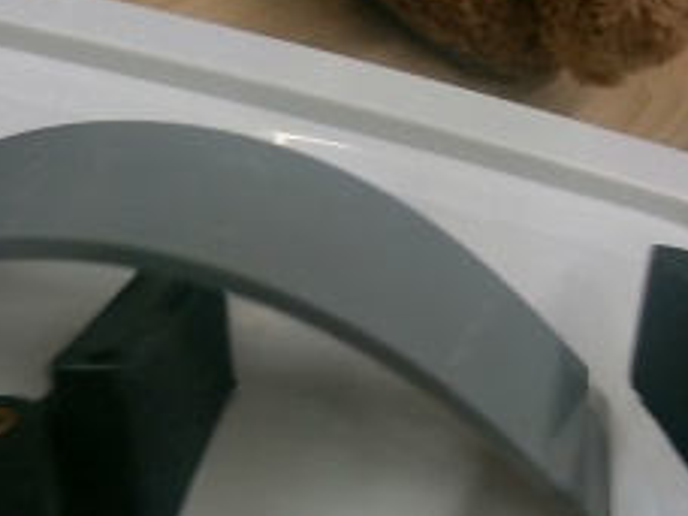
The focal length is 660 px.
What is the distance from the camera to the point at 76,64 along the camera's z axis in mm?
168

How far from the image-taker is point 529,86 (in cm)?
36.2

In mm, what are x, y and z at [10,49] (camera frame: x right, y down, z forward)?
(-84, -52, 168)

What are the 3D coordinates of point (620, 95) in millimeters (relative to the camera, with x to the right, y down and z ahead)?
(159, -94, 370)

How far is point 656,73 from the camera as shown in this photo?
38.6 cm

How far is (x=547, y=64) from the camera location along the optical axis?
346 mm

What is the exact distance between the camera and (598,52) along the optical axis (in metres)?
0.281

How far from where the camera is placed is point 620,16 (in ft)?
0.877

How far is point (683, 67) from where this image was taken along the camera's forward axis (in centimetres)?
39.4

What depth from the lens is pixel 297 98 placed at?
16.5cm

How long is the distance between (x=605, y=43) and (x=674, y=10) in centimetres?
3.0

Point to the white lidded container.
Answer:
(580,230)
